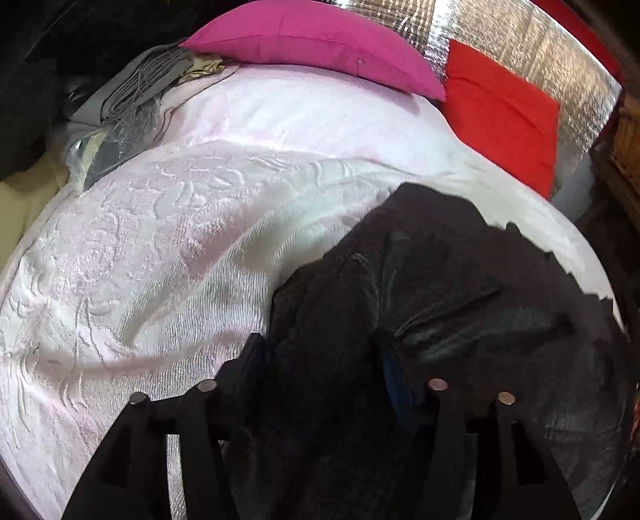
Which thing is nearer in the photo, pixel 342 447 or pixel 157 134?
pixel 342 447

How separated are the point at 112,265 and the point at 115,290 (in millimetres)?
30

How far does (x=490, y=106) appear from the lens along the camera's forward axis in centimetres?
37.9

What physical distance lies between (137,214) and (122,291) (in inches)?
3.68

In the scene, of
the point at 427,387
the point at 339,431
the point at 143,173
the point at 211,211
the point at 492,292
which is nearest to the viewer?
the point at 427,387

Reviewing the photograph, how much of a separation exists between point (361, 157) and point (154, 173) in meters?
0.26

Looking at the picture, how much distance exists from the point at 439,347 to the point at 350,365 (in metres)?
0.06

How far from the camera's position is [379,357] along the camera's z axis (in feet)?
0.35

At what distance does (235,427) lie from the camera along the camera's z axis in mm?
61

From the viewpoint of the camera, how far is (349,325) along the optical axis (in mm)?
122

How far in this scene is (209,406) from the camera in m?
0.07

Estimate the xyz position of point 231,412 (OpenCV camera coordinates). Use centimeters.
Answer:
(-2.8, 4.4, 6.6)

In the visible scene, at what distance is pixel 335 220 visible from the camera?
0.660ft

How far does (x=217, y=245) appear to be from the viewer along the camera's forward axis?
6.44 inches

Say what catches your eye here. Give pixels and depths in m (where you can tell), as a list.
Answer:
- magenta pillow [320,40]
- red pillow [504,116]
- white bedspread [180,248]: 0.165 m
- silver foil panel [520,44]
- dark garment [460,280]: 0.151 m

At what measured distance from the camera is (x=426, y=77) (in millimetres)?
221

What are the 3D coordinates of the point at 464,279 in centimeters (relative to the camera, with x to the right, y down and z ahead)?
(10.3, 0.4, 15.1)

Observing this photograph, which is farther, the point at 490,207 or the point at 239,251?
the point at 490,207
